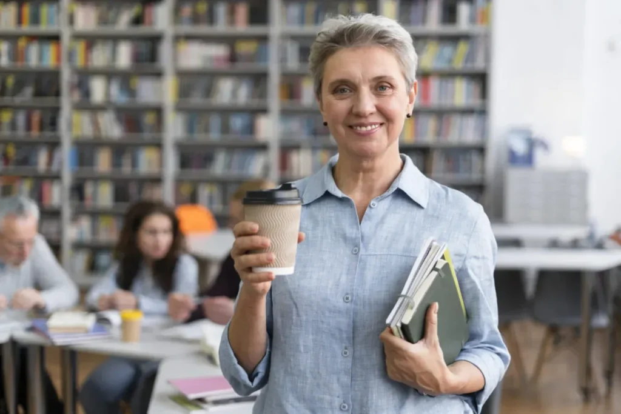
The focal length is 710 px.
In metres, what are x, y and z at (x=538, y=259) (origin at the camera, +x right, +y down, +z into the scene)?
(1.29, 0.30, 4.00)

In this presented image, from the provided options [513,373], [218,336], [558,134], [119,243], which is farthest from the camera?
[558,134]

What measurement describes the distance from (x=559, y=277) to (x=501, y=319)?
1.43ft

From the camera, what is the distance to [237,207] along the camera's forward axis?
11.5 feet

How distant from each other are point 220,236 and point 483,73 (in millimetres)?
3420

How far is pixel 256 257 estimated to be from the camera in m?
1.08

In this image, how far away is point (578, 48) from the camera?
7.16 m

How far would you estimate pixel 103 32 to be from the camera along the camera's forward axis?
7.26 metres

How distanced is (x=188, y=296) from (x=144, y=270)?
1.75 ft

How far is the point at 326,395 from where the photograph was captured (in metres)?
1.23

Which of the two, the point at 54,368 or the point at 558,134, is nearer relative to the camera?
the point at 54,368

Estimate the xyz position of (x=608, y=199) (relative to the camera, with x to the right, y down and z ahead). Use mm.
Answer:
(3081, -75, 7293)

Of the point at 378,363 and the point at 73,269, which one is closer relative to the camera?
the point at 378,363

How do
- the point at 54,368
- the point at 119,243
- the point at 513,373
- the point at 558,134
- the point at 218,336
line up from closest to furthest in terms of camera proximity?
the point at 218,336
the point at 119,243
the point at 54,368
the point at 513,373
the point at 558,134

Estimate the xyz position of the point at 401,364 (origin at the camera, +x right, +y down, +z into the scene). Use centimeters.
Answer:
(15, 26, 118)

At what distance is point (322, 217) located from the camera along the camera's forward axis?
4.30 ft

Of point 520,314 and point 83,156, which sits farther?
point 83,156

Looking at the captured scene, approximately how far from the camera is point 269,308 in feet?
4.35

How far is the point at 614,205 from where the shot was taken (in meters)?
7.28

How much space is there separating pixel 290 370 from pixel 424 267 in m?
0.30

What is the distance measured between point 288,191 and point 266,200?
45mm

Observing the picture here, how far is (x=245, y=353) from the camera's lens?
1298 mm

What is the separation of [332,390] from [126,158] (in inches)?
255
